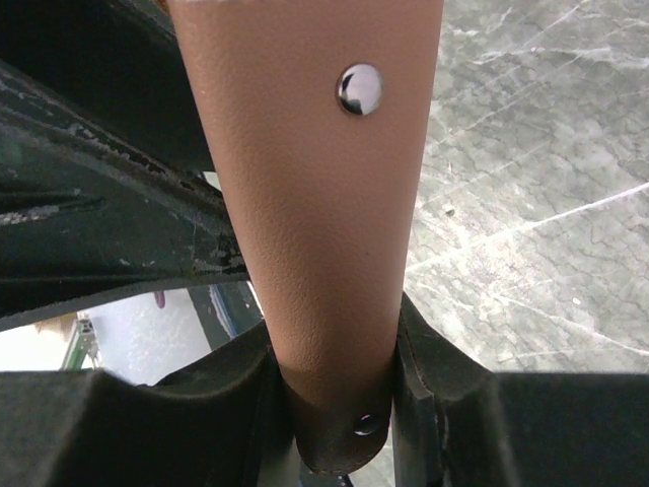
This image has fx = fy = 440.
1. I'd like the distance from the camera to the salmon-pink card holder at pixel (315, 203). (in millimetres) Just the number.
61
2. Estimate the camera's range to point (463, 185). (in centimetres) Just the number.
28.5
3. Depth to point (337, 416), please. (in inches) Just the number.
3.7
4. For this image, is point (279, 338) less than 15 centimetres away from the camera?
yes
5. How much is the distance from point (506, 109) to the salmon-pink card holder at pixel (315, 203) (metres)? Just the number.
0.241
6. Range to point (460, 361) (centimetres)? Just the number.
8.1
